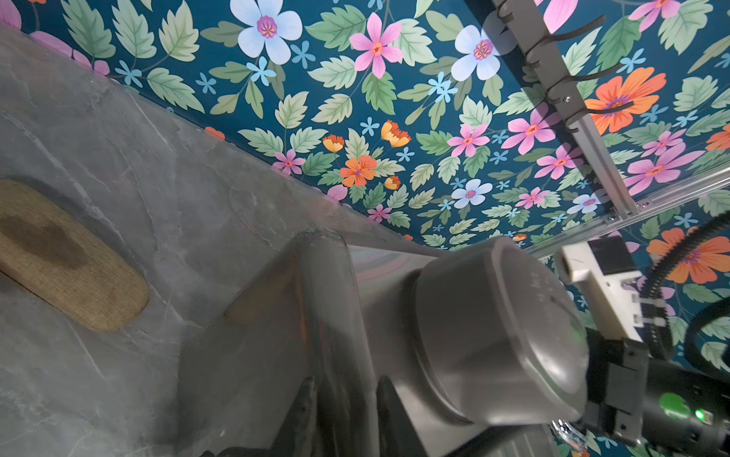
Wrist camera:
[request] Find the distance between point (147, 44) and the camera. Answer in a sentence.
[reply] The distance from the camera to point (147, 44) is 35.7cm.
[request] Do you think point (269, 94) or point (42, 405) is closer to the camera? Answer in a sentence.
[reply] Depth-wise, of point (269, 94) and point (42, 405), the nearer is point (42, 405).
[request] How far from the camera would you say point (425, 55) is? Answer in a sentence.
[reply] In camera coordinates, point (425, 55) has a depth of 40.3cm.
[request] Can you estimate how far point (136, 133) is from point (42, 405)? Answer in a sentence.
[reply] The distance of point (42, 405) from point (136, 133) is about 28.9cm.
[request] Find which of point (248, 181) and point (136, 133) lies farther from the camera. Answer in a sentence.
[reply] Of the pair point (248, 181) and point (136, 133), the one farther out is point (248, 181).
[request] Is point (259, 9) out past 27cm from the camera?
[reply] yes
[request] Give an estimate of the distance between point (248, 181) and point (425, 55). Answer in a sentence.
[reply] Between point (248, 181) and point (425, 55), the distance is 31.9cm.
